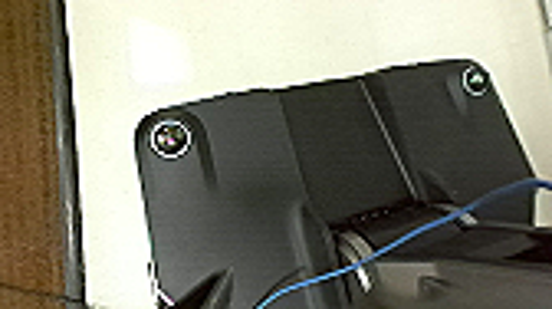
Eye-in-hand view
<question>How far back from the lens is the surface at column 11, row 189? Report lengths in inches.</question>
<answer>Somewhere near 24.0in.</answer>
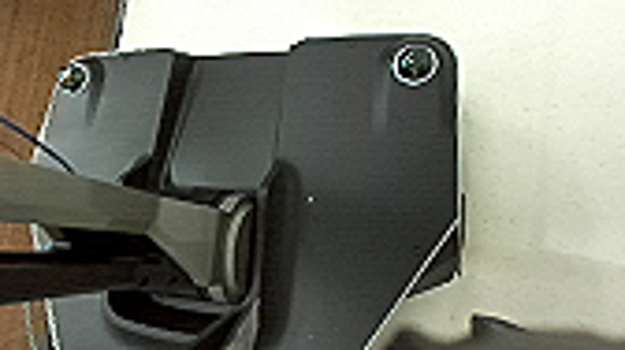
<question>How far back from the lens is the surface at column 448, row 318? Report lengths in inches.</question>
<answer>Somewhere near 24.0in.</answer>
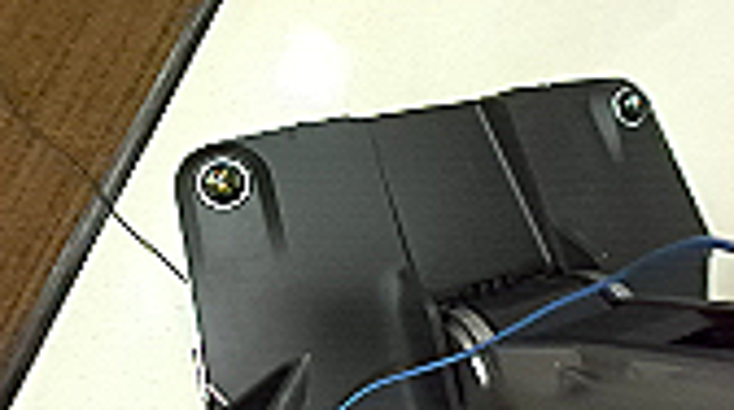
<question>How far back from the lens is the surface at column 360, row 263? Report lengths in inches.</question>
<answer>Somewhere near 17.1in.</answer>
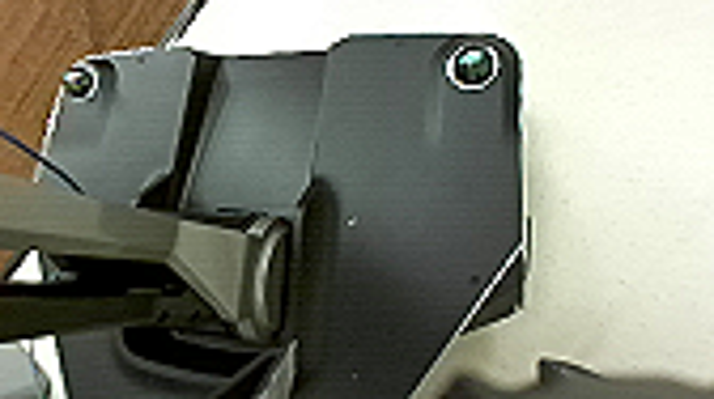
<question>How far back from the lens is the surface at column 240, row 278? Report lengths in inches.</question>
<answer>Somewhere near 13.4in.</answer>
